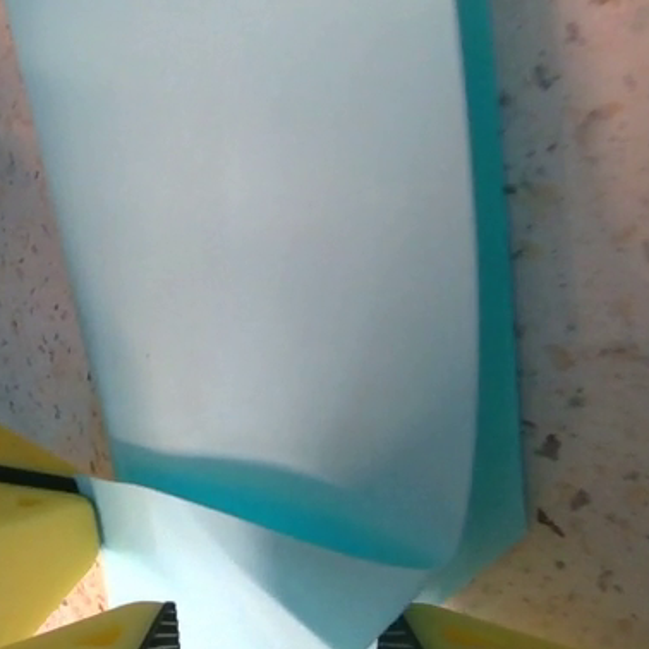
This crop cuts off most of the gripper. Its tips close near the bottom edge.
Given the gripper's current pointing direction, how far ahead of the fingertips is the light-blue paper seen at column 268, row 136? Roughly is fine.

4 cm

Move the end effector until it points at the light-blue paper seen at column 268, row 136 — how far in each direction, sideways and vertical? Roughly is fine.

0 cm to the left and 6 cm up

